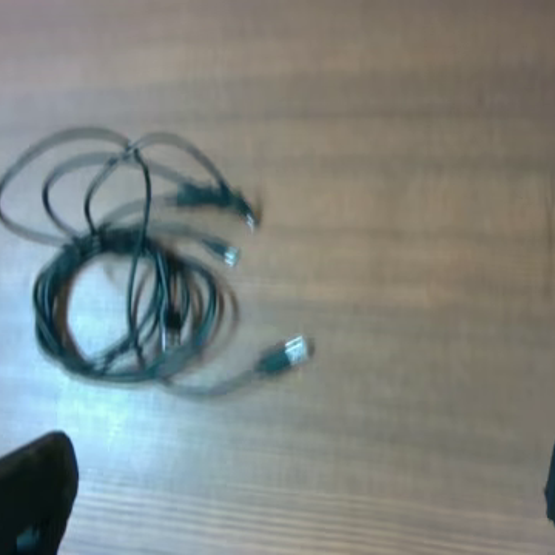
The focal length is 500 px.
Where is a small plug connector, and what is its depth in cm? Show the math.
Position in the image: (282, 356)
Edges: (256, 371), (311, 343)
Size in the image = √((311 − 256)² + (371 − 343)²) = 62 px
Real size ≈ 3.9 cm
Depth = focal length × real size ÷ size in the image = 500 × 3.9 ÷ 62 = 31.5 cm
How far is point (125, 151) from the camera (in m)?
0.417
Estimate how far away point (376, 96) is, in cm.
39.6
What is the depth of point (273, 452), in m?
0.300
